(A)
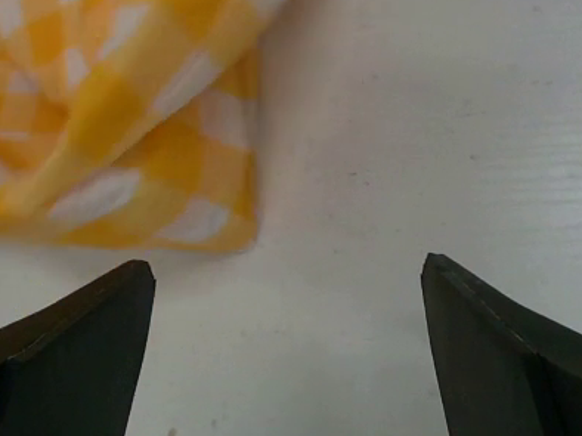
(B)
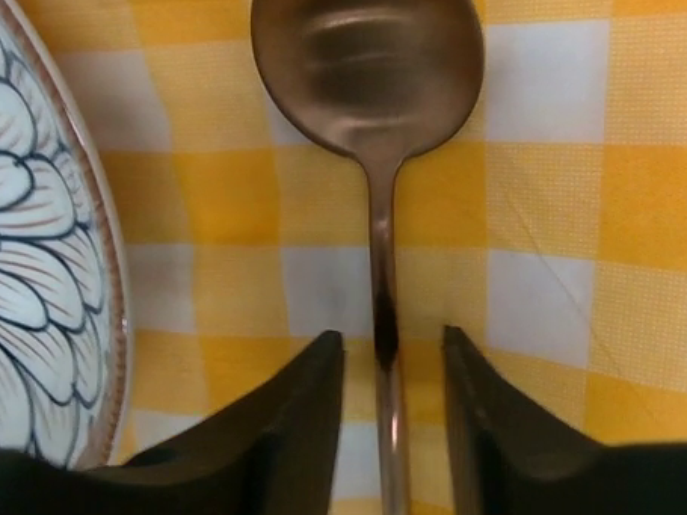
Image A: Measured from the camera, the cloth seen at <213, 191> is 9.3 inches away.
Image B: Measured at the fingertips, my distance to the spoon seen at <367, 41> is 2.8 inches.
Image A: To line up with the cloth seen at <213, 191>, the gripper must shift left.
